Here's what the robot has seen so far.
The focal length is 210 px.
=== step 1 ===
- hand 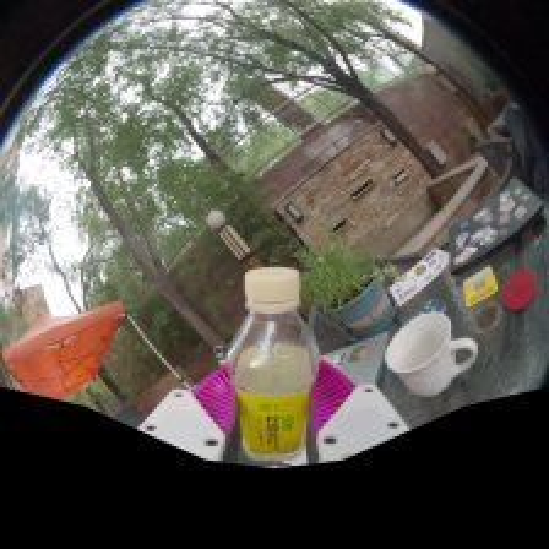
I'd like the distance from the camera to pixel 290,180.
I'd estimate 319 cm.

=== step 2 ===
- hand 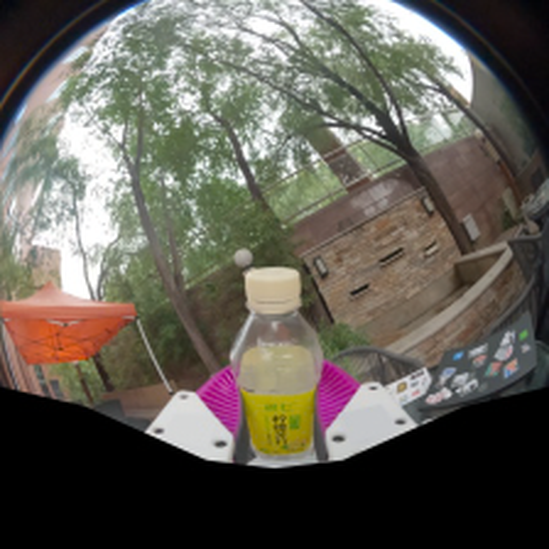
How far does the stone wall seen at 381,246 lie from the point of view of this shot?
Approximately 311 cm.

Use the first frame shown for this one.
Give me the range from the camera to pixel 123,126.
Maybe 247 cm.

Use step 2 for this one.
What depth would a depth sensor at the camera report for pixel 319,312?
The depth is 309 cm.

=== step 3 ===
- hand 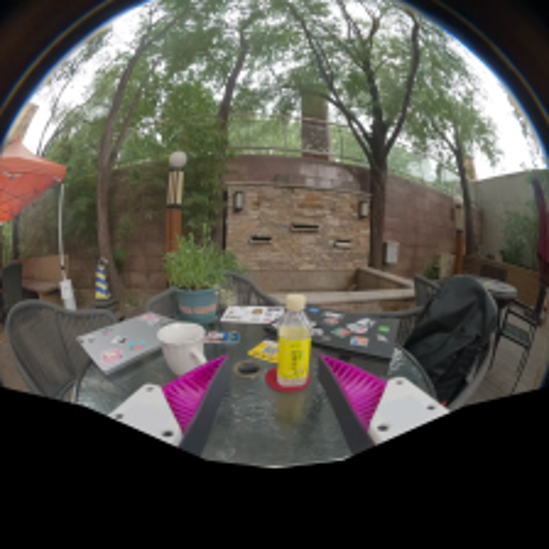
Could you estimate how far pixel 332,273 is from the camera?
Depth: 381 cm.

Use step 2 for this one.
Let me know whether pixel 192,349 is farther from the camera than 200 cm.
Yes

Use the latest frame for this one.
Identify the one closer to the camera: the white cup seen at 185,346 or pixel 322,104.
The white cup seen at 185,346.

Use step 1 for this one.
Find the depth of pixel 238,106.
Depth: 295 cm.

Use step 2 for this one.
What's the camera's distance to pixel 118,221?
309 cm.

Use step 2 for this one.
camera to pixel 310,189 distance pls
333 cm or so.

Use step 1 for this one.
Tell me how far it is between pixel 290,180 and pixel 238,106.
~180 cm

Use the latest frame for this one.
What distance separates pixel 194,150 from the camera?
That's 260 cm.

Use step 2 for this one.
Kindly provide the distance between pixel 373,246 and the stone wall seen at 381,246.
13 cm

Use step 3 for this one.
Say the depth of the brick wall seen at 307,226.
Maybe 360 cm.

